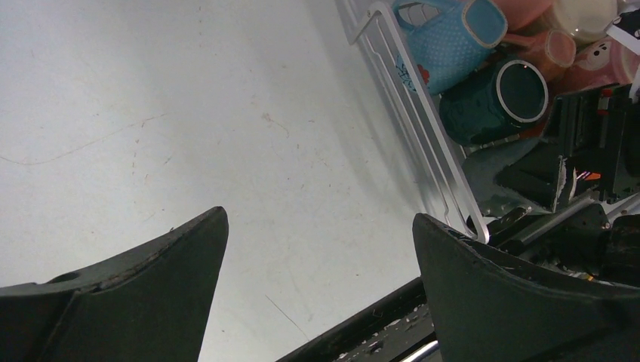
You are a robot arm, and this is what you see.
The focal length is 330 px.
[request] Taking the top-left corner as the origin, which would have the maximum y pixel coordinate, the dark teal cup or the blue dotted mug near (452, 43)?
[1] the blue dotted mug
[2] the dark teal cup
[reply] 2
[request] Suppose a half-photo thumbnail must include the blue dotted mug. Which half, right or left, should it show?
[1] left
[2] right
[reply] 2
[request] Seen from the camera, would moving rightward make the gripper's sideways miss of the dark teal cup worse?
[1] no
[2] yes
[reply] 1
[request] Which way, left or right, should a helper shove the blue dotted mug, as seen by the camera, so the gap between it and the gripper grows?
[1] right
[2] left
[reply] 1
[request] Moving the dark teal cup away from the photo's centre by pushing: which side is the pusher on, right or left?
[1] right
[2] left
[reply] 2
